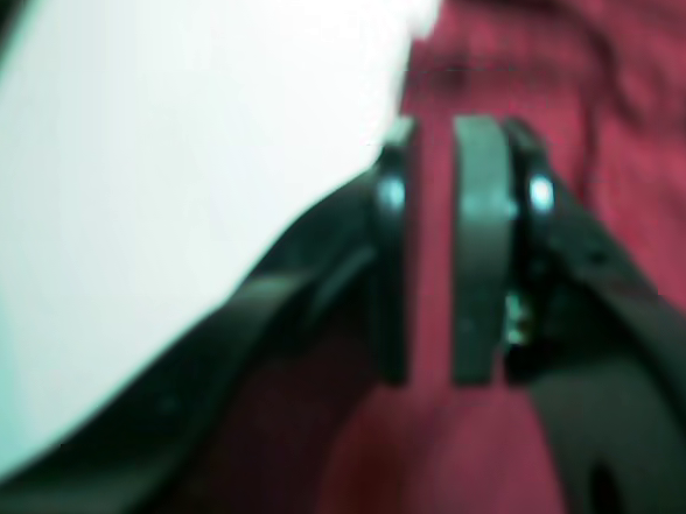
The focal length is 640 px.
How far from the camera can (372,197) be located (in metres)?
0.096

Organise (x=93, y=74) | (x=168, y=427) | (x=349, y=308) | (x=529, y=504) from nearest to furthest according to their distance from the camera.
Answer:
(x=168, y=427), (x=349, y=308), (x=529, y=504), (x=93, y=74)

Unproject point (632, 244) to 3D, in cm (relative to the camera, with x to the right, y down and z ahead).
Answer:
(9.2, -0.4, 19.1)

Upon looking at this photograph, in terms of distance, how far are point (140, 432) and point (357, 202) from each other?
0.048 meters

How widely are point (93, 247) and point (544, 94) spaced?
0.177 meters

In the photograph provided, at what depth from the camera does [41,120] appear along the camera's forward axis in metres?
0.276

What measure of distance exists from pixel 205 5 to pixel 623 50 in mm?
163

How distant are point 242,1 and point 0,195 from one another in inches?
4.91

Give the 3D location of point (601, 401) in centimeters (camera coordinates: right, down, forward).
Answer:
(3.1, 1.8, 7.4)

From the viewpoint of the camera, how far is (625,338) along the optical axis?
6.8 centimetres

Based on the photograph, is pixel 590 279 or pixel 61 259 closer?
pixel 590 279

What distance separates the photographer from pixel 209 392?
65mm

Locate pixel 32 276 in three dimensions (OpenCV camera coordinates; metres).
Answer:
(-0.117, 0.006, 0.268)

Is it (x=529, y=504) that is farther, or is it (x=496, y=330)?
(x=529, y=504)

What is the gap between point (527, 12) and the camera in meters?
0.205

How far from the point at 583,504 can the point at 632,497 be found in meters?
0.016

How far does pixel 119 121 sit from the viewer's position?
0.263 m

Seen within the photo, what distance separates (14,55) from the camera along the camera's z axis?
28.6cm

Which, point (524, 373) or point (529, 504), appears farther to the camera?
point (529, 504)

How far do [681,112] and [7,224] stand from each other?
0.257 m

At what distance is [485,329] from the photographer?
0.332ft

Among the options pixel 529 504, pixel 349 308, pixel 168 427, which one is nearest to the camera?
pixel 168 427

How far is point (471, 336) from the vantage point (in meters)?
0.102
